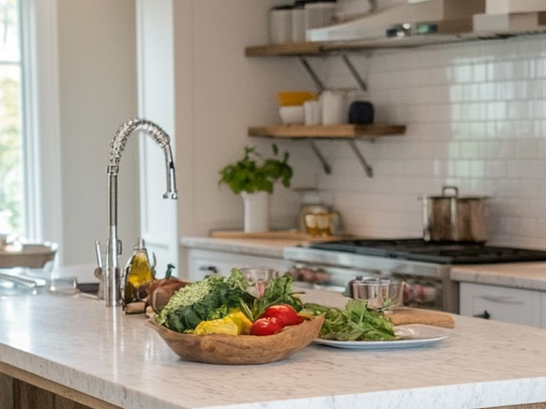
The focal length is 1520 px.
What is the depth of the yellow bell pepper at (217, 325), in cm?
285.4
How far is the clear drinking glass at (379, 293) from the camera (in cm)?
337.9
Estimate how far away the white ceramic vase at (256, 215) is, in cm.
742.6
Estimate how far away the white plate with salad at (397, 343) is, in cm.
309.4
